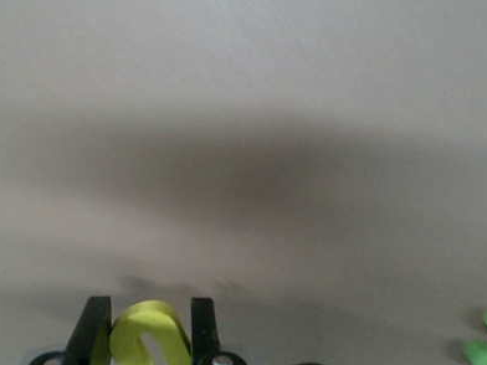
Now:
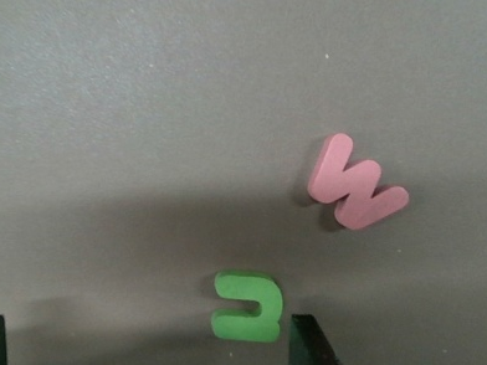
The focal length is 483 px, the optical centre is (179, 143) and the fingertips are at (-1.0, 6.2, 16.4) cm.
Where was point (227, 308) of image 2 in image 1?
[485, 342]
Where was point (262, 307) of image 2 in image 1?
out of view
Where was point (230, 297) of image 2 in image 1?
out of view
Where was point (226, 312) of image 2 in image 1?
out of view
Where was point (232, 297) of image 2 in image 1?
out of view
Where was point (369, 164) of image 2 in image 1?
out of view
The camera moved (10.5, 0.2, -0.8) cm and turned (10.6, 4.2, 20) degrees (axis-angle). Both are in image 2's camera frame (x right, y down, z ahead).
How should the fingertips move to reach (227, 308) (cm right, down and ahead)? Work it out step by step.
In image 1: (485, 342)
Lens distortion: small
With the camera's turn undone = (485, 342) rotated by (-10.6, -4.2, -20) degrees = (524, 322)
Shift in x = 524 - 227 = 297 px
Pixels from centre = 524 - 179 = 345 px
Depth = (focal length * move right - pixels from centre * move ahead) / shift = (483 * 10.5 - 345 * (-0.8)) / 297 = (5071.5 - (-276)) / 297 = 5347.5 / 297 = 18.0 cm
Right of the camera = (x - centre x) * depth / focal length = (227 - 179) * 18.0 / 483 = 1.8 cm
Down from the camera = (y - centre y) * depth / focal length = (308 - 143) * 18.0 / 483 = 6.1 cm
From the fingertips = (right, down, depth) - fingertips = (1.8, 6.1, 18.0) - (-1.0, 6.2, 16.4) = (2.8, -0.1, 1.6) cm
Would the fingertips close on that exact spot? no
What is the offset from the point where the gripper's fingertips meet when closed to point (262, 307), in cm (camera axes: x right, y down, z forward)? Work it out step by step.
In image 1: out of view, so can't triangulate
Depth ≈ 17.1 cm
Right of the camera = (x - centre x) * depth / focal length = (262 - 179) * 17.1 / 483 = 2.9 cm
Down from the camera = (y - centre y) * depth / focal length = (307 - 143) * 17.1 / 483 = 5.8 cm
From the fingertips = (right, down, depth) - fingertips = (2.9, 5.8, 17.1) - (-1.0, 6.2, 16.4) = (3.9, -0.4, 0.7) cm
Would the fingertips close on that exact spot? maybe
